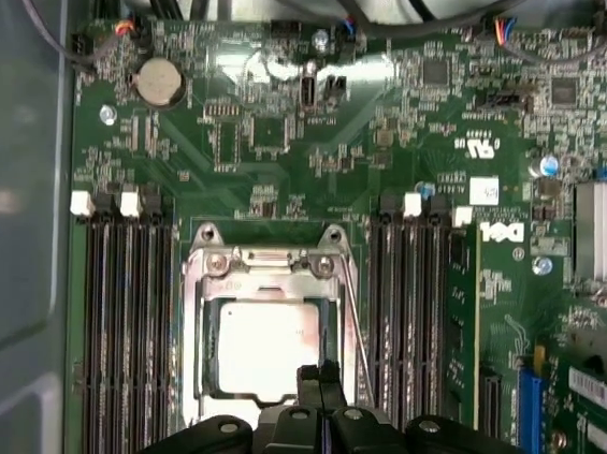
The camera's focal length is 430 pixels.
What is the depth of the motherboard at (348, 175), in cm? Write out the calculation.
Real size ≈ 15.9 cm
Edges: (348, 23), (348, 398)
Apparent size = 398 - 23 = 375 px
Distance from the camera = focal length · real size / apparent size = 430 · 15.9 / 375 = 18.2 cm
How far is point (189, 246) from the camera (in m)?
0.188
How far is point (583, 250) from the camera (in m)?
0.182
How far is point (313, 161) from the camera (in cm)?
18.9
